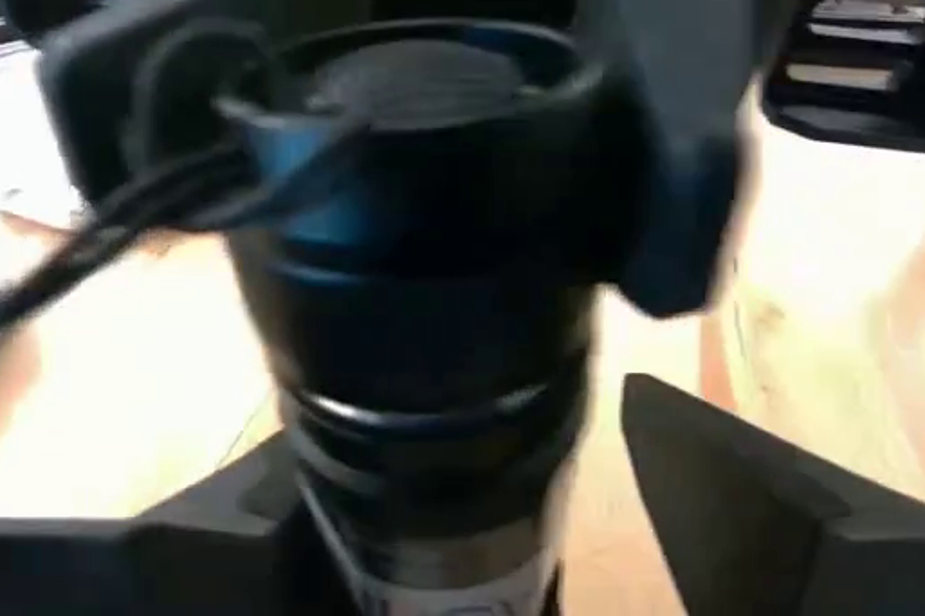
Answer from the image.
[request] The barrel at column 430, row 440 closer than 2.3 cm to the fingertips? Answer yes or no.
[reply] no
